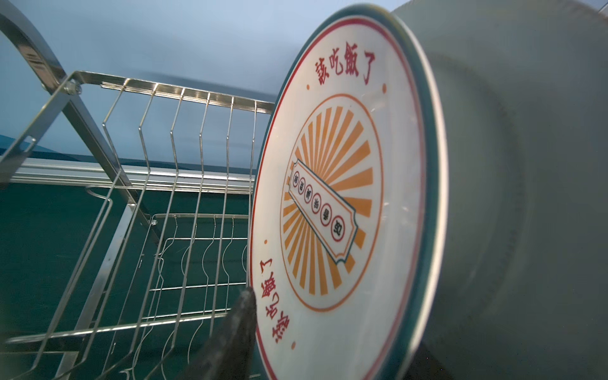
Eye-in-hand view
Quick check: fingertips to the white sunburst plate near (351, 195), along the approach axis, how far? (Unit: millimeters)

32 mm

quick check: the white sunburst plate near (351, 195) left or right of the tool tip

Right

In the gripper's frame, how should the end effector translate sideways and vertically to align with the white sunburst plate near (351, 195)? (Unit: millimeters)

25 mm to the right and 29 mm up

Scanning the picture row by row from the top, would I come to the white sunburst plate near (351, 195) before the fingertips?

Yes

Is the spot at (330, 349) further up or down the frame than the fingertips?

Down

